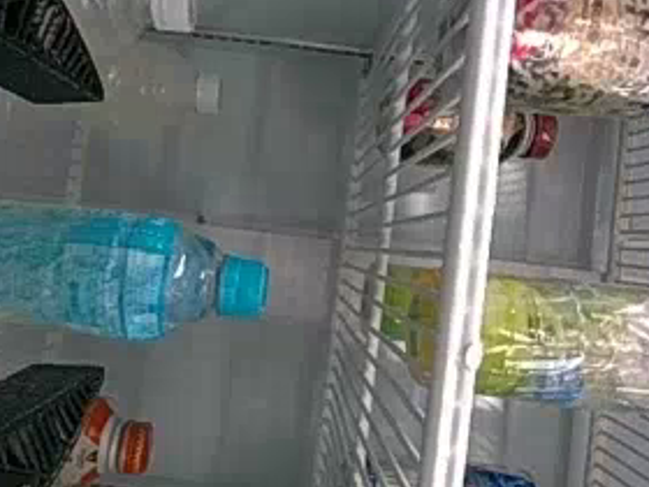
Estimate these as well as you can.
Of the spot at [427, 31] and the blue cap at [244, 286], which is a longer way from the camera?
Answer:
My answer is the spot at [427, 31].
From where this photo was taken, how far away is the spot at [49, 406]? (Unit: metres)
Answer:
Roughly 0.142m.
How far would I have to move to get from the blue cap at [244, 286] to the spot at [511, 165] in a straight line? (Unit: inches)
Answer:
16.1in
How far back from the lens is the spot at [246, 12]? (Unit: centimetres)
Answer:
Close to 44.2cm.
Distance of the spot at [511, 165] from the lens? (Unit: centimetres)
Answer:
Estimated at 56.2cm.
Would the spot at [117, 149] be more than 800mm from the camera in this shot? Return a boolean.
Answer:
False
